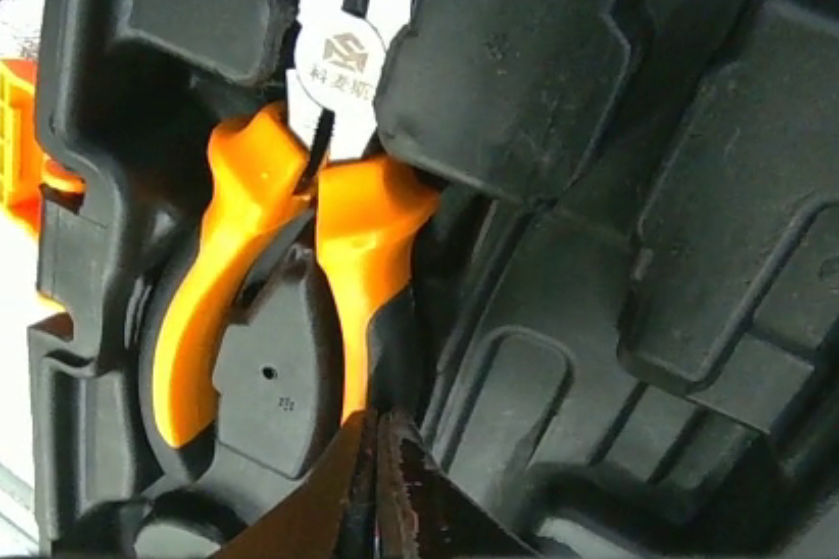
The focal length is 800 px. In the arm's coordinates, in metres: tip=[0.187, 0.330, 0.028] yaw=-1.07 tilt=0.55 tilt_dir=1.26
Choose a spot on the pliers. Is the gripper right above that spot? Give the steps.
Pliers: at (309, 151)
Where the gripper would land: (379, 423)
Offset right in the picture ≈ -0.014 m
Offset up in the picture ≈ 0.049 m
Picture right, in the arm's axes = (cos(yaw), sin(yaw)) = (cos(-1.07), sin(-1.07)) = (0.480, -0.877)
Picture up, in the arm's axes = (-sin(yaw), cos(yaw)) = (0.877, 0.480)
Move = offset right × picture right + offset up × picture up = -0.014 × (0.480, -0.877) + 0.049 × (0.877, 0.480) = (0.036, 0.036) m
Target = tip + move = (0.187, 0.330) + (0.036, 0.036) = (0.223, 0.366) m
Distance to move = √(0.036² + 0.036²) = 0.051 m
Lined up (within 0.02 m)? 0.051 ≥ 0.02, so no
